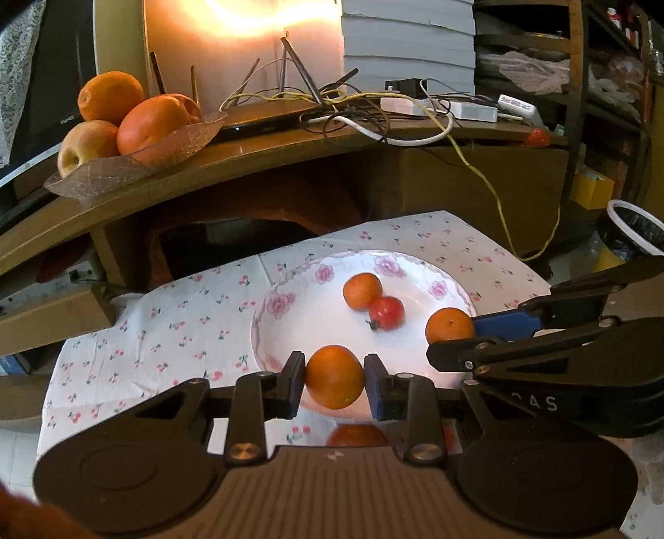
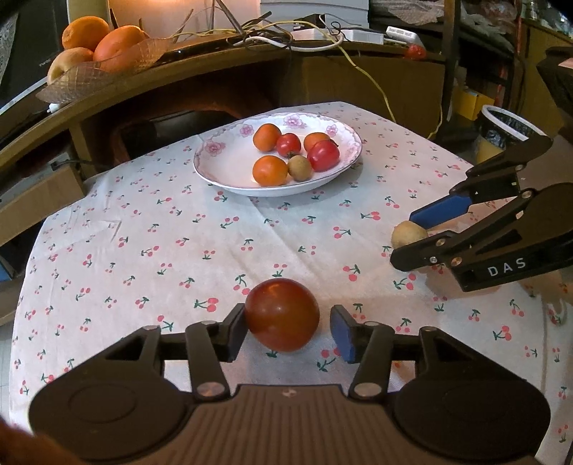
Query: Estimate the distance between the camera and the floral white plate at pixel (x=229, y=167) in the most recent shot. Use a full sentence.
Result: The floral white plate at pixel (x=229, y=167) in the most recent shot sits 11.3 in from the camera.
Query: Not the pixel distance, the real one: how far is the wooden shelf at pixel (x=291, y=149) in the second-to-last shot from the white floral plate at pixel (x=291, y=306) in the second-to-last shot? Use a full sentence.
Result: The estimated distance from the white floral plate at pixel (x=291, y=306) in the second-to-last shot to the wooden shelf at pixel (x=291, y=149) in the second-to-last shot is 6.9 in.
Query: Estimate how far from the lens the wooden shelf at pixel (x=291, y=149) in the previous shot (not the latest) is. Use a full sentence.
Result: The z-distance from the camera to the wooden shelf at pixel (x=291, y=149) in the previous shot (not the latest) is 12.5 in.
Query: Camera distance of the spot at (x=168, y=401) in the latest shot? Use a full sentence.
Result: Along the camera's viewing axis, the spot at (x=168, y=401) in the latest shot is 2.0 in out.
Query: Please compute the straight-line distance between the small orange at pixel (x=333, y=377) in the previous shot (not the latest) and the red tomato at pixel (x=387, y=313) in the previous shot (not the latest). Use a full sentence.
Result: The distance separating the small orange at pixel (x=333, y=377) in the previous shot (not the latest) and the red tomato at pixel (x=387, y=313) in the previous shot (not the latest) is roughly 4.8 in.
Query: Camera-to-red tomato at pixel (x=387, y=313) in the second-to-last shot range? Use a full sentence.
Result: The red tomato at pixel (x=387, y=313) in the second-to-last shot lies at roughly 9.9 in from the camera.
